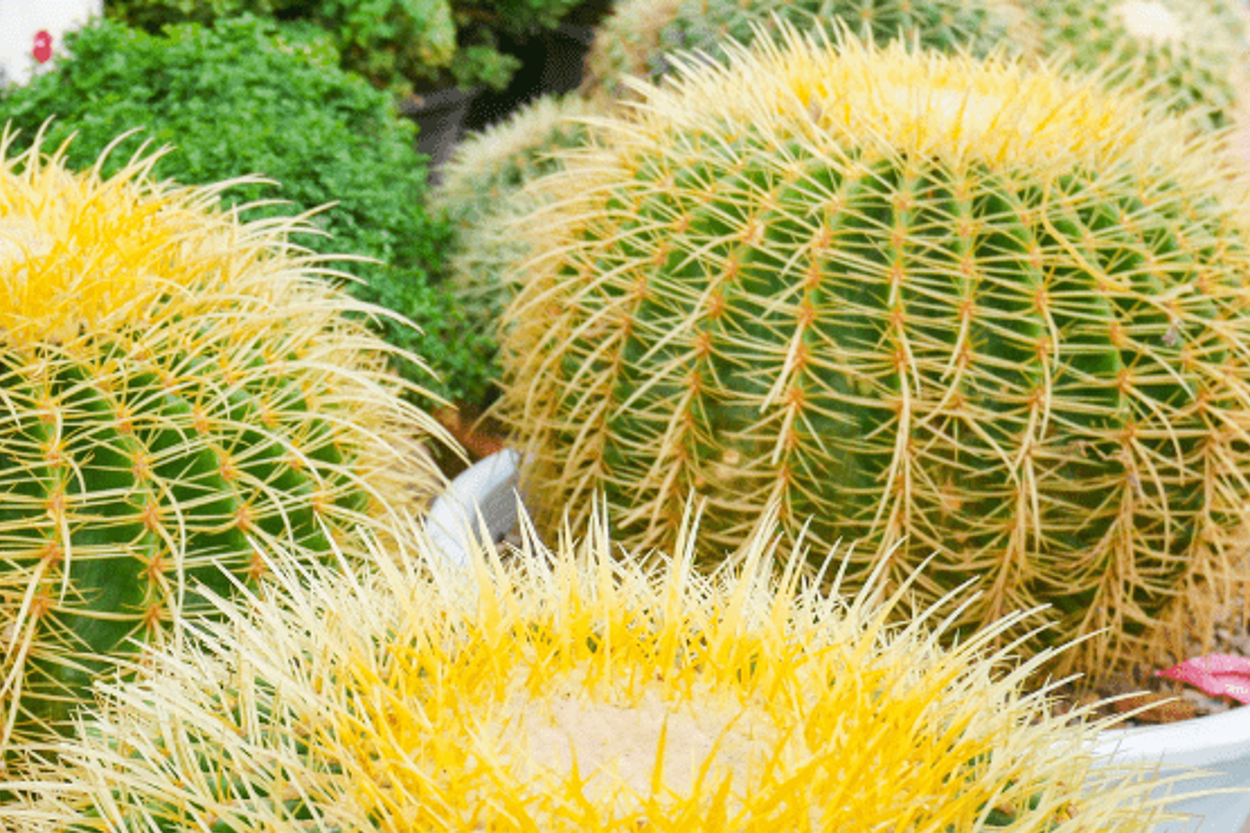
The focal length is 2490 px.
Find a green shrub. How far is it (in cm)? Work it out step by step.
Position in the image: (266, 138)
Endpoints: (68, 39), (487, 345)
Apparent span = sqrt((487 - 68)^2 + (345 - 39)^2) = 519 px
True span ≈ 30.0 cm
Depth = focal length * true span / apparent span = 2490 * 30.0 / 519 = 143.9 cm
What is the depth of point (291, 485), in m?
0.99
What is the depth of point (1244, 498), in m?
1.15
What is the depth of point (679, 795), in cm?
74.6
